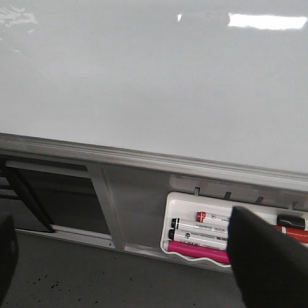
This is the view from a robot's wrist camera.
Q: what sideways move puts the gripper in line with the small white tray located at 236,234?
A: Seen from the wrist camera, the small white tray located at 236,234 is offset from the fingertips by 3.8 centimetres right.
